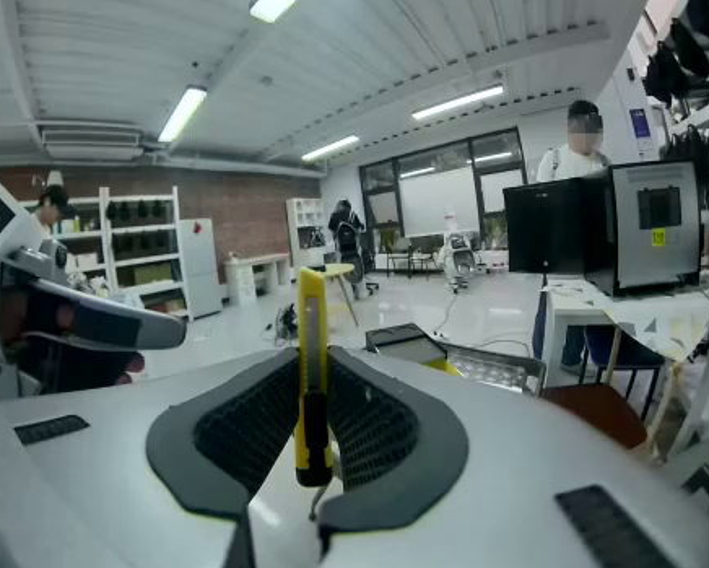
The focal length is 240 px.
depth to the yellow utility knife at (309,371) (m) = 0.11
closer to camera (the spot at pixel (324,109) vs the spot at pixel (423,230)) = spot at pixel (324,109)
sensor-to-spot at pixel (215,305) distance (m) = 3.54
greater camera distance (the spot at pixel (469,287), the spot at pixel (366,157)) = spot at pixel (366,157)
